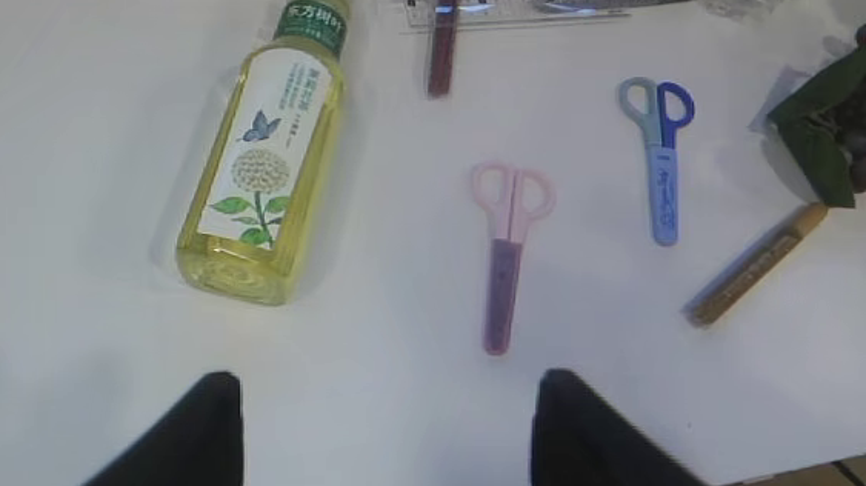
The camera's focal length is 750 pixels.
With respect to the gripper tips, the lateral displacement of the bottle at [245, 229] is 66 mm left.
Relative to the gripper, the scissors at [508, 214] is on the right.
The depth of the scissors at [508, 214] is 464 mm.
The bottle at [245, 229] has a depth from the camera of 367 mm.
